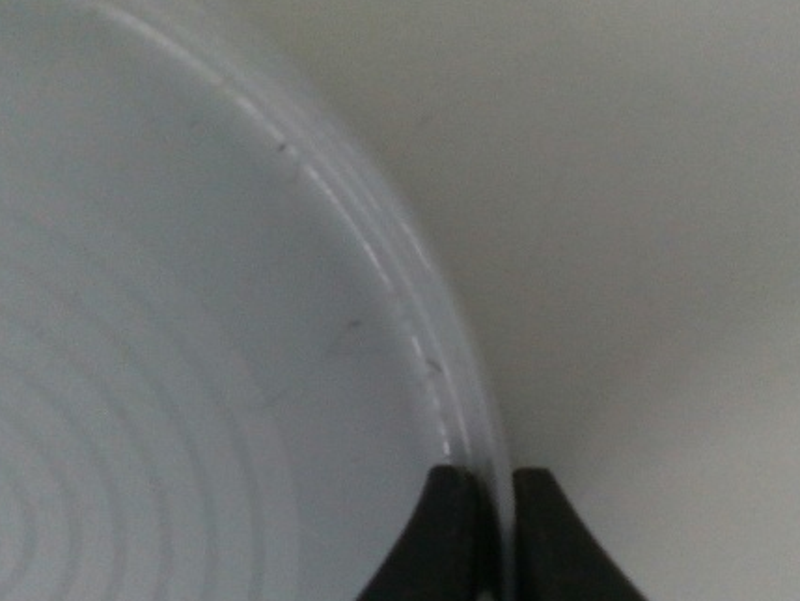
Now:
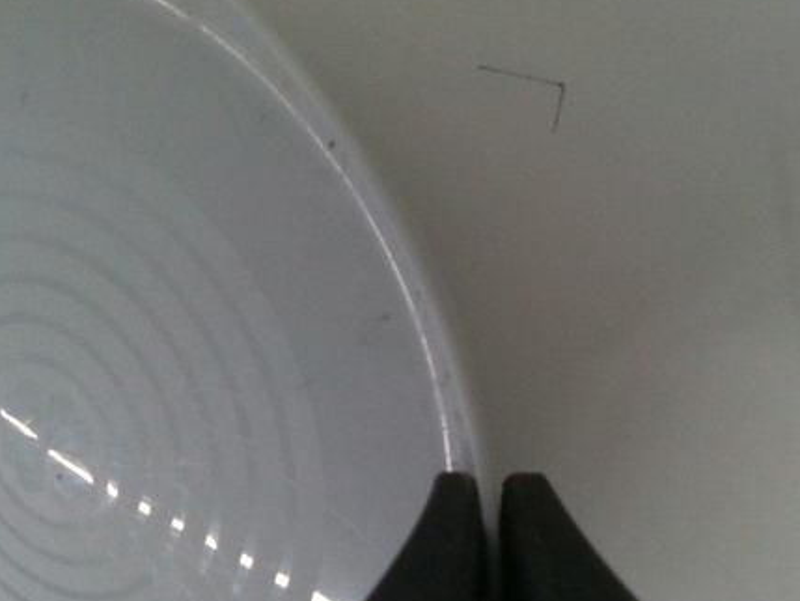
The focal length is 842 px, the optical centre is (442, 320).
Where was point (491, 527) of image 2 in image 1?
moved
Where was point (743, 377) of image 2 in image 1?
out of view
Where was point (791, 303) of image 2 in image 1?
out of view
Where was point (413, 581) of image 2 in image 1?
on the gripper
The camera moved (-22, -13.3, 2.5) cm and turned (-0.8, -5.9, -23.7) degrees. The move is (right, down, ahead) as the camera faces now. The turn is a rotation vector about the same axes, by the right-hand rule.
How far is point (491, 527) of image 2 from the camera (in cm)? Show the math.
Match in image 1: it moved, so can't triangulate
Estimated depth ~ 13.9 cm
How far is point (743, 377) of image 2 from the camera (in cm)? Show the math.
Match in image 1: out of view, so can't triangulate
Estimated depth ~ 13.7 cm
